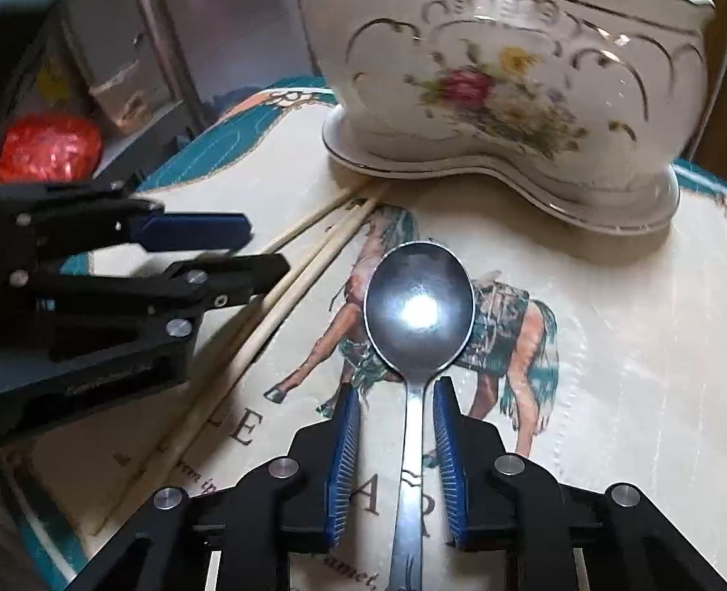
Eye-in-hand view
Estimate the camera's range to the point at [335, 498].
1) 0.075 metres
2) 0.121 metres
1
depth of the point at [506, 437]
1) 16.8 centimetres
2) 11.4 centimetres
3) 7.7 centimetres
2
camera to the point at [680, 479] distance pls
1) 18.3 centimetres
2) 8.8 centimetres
2
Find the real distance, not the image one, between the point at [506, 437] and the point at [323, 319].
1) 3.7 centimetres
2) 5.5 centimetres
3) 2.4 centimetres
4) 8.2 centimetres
4
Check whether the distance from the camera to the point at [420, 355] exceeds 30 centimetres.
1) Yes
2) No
2
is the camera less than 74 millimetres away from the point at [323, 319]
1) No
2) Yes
1
